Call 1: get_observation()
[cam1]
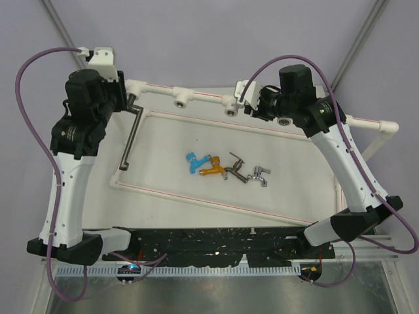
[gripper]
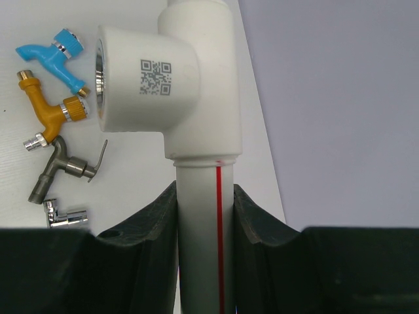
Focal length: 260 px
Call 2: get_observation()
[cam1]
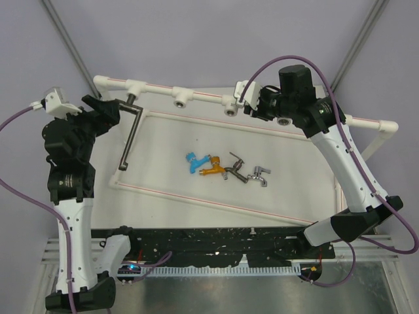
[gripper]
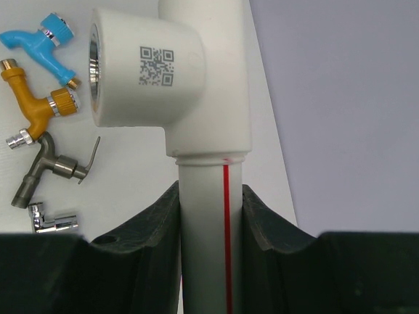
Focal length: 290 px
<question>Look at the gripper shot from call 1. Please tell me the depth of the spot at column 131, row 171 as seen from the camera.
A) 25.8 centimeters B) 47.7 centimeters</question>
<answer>B</answer>
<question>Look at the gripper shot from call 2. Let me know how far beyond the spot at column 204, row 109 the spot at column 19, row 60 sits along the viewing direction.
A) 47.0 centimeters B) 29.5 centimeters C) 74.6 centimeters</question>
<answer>B</answer>
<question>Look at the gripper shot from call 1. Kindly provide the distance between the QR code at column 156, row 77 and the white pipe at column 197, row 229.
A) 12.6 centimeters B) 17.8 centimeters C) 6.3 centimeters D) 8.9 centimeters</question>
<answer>C</answer>
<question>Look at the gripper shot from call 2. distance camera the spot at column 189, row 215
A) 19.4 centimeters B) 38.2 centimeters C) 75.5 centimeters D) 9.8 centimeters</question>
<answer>D</answer>
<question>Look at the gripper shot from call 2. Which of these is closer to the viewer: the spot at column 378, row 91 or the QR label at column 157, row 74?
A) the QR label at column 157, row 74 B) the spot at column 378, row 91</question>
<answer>A</answer>
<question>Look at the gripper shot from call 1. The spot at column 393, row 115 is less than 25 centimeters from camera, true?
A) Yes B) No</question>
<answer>B</answer>
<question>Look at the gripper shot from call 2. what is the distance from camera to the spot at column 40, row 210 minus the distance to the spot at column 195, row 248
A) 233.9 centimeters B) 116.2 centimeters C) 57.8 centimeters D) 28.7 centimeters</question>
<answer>D</answer>
